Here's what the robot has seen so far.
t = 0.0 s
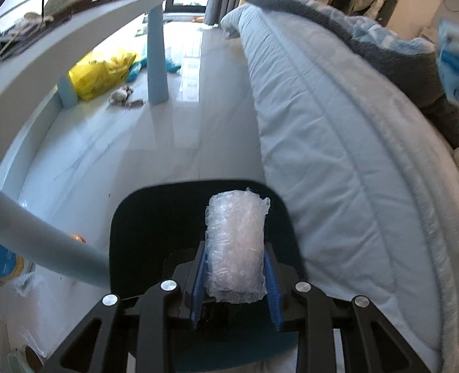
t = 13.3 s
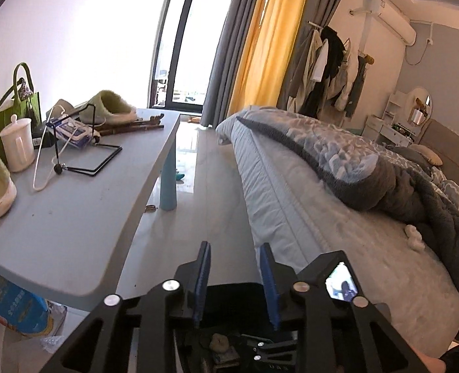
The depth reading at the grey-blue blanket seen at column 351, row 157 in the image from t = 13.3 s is 47.7 cm.
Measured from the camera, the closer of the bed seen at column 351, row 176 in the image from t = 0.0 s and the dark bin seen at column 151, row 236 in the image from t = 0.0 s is the bed.
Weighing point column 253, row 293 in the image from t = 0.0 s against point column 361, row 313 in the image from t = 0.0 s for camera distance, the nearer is point column 361, row 313 in the image from t = 0.0 s.
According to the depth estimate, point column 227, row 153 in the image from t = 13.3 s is 155.2 cm from the camera.
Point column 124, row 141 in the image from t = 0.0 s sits 60.1 cm from the camera.
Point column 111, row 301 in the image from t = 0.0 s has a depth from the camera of 6.0 cm.
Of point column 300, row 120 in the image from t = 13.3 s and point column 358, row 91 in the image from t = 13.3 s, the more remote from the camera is point column 358, row 91 in the image from t = 13.3 s.
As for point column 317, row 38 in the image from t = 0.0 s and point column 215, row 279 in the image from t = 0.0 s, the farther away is point column 317, row 38 in the image from t = 0.0 s.
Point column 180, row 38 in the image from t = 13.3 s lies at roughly 167.3 cm from the camera.
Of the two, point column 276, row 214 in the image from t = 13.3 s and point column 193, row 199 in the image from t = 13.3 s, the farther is point column 193, row 199 in the image from t = 13.3 s.
